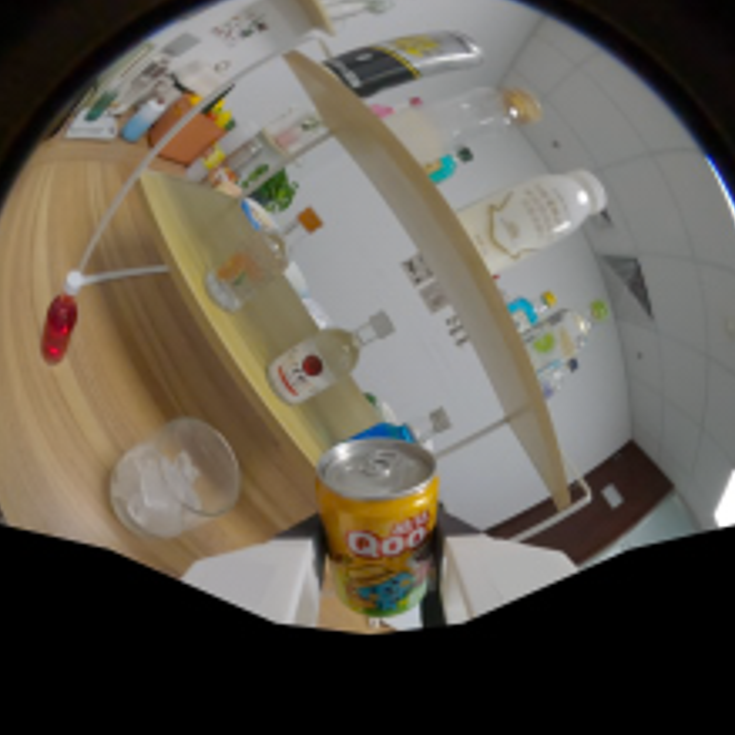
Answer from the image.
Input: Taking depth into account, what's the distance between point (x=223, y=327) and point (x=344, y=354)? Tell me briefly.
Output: The distance is about 3.5 in.
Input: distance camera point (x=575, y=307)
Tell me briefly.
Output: Point (x=575, y=307) sits about 71.9 in away.
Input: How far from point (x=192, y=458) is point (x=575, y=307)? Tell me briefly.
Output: It comes to 96.8 in.
